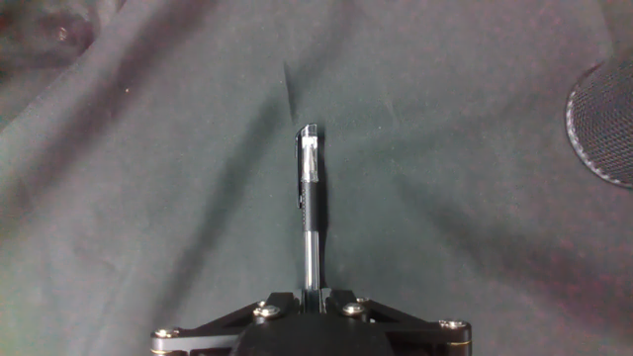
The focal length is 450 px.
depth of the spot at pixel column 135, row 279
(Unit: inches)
11.1 in.
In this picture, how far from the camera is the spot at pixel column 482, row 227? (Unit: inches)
11.4 in.
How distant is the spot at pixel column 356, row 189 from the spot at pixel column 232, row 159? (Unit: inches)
3.3 in.
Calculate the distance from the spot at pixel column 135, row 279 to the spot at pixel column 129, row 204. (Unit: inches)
1.9 in.
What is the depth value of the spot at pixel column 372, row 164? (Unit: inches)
11.6 in.
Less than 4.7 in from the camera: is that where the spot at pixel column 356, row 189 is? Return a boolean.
False
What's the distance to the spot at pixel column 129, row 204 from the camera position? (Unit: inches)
11.3 in.
